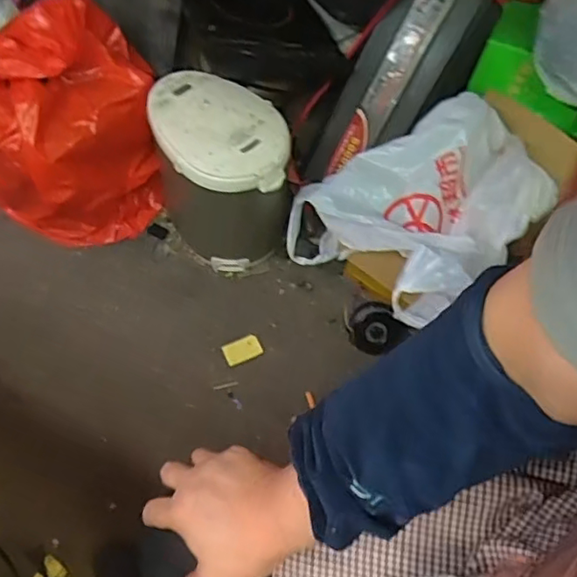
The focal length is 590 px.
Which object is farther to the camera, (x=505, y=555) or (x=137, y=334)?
(x=137, y=334)

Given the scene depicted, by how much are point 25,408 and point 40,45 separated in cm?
64.4

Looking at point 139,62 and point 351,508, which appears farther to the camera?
point 139,62

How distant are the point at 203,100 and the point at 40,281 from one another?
1.655 feet

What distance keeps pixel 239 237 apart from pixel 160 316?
8.97 inches

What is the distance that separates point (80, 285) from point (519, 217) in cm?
83.2

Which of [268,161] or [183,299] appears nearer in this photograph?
[268,161]

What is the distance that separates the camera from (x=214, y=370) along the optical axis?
3.697 feet

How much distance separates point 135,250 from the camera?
1234 mm

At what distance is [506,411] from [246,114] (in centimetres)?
82.3

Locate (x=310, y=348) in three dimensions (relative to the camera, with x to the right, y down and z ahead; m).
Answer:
(0.044, 0.118, 1.154)

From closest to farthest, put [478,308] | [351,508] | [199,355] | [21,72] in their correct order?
1. [478,308]
2. [351,508]
3. [21,72]
4. [199,355]

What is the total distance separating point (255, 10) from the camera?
1.293m

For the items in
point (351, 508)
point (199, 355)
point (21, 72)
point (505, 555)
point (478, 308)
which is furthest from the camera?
point (199, 355)

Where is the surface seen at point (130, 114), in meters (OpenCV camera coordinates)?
(-0.282, -0.311, 1.064)

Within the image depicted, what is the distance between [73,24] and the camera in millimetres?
1055

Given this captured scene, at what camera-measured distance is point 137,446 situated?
3.488 feet

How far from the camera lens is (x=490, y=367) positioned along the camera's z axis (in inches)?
12.12

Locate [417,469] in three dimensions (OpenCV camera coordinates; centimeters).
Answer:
(7.6, 10.7, 34.6)

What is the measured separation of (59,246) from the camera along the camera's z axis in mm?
1237

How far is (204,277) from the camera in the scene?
4.019 feet

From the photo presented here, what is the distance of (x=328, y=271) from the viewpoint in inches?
48.87

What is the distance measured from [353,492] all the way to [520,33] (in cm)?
100.6
